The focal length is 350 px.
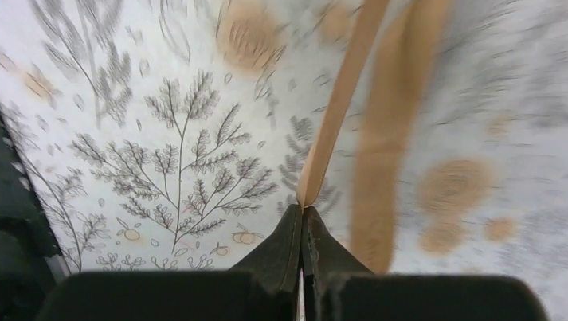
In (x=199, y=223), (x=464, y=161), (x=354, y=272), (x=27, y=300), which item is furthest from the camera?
(x=27, y=300)

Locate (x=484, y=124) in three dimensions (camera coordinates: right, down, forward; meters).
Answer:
(0.105, -0.019, 0.174)

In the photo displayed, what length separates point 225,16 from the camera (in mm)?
145

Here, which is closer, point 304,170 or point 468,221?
point 304,170

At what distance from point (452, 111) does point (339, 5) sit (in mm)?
78

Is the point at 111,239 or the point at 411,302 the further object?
the point at 111,239

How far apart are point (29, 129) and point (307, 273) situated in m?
0.164

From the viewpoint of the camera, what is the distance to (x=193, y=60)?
155 millimetres

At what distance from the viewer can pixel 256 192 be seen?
0.642ft

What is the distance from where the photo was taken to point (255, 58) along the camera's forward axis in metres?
0.155

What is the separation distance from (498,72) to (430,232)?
4.18 inches

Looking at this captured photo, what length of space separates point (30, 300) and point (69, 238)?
0.061m

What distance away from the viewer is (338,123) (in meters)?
0.173

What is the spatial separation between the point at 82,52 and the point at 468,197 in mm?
215

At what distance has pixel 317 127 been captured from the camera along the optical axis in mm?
173

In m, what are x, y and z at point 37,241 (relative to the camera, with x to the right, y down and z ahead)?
(-0.148, 0.049, 0.213)

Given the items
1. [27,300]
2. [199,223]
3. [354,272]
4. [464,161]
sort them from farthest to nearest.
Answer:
[27,300], [199,223], [464,161], [354,272]

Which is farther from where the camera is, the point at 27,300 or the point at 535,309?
the point at 27,300

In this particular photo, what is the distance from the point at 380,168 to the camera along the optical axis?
7.41 inches

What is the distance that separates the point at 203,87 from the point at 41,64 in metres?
0.069

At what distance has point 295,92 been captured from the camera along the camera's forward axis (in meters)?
0.164

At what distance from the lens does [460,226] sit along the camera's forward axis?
0.214 meters

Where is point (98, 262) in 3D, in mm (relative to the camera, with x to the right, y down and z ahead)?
(-119, 65, 225)
